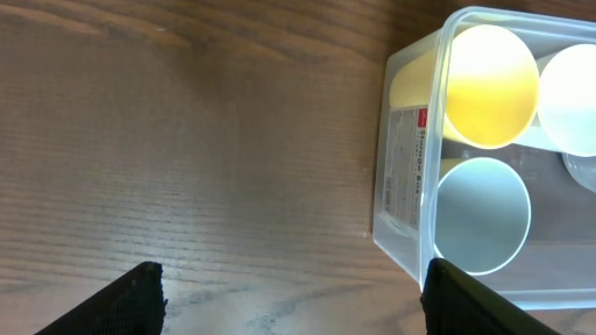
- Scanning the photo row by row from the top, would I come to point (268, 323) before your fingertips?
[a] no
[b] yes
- a
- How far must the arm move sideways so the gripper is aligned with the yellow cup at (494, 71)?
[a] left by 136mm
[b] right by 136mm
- b
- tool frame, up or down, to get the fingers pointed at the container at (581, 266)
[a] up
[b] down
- b
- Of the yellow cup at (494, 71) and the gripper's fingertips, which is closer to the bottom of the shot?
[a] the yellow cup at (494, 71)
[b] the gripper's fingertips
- b
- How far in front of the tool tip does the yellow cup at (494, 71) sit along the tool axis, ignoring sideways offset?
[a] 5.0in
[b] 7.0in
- b
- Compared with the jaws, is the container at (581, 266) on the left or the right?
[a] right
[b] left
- a
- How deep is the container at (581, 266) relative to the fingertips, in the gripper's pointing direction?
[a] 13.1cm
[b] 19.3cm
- b
